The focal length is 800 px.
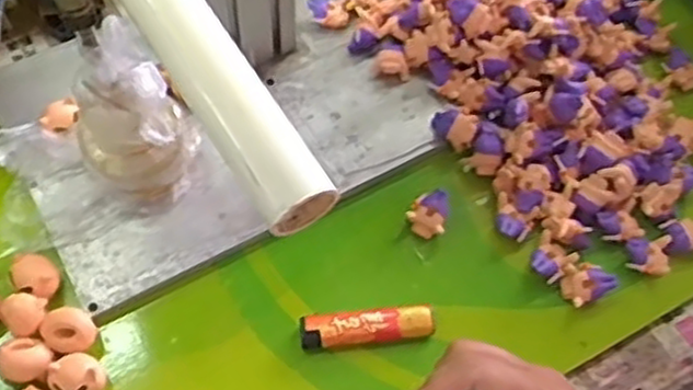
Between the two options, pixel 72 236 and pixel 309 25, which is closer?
pixel 72 236

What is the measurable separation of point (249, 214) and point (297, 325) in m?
0.08

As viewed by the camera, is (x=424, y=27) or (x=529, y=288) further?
(x=424, y=27)

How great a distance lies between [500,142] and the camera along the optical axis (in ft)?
1.71

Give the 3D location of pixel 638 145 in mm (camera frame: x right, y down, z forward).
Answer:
(188, -32, 514)

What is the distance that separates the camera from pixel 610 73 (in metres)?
0.54

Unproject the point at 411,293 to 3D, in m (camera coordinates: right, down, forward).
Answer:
(0.040, 0.061, 0.493)

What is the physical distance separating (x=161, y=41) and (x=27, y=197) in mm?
316

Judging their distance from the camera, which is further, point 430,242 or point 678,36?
point 678,36

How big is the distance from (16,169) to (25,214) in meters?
0.03

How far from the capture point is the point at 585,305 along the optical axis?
1.590 feet

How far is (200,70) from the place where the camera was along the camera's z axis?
8.32 inches

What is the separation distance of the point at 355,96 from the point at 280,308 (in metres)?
0.16

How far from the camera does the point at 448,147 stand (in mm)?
538

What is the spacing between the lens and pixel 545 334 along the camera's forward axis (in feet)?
1.57

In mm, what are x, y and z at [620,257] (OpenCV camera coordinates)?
(171, 39, 497)

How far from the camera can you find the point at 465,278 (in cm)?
50.2

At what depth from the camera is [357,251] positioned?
1.651 ft

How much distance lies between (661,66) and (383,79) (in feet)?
0.66

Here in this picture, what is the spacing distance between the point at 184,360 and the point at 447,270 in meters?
0.17

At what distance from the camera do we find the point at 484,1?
1.740 feet
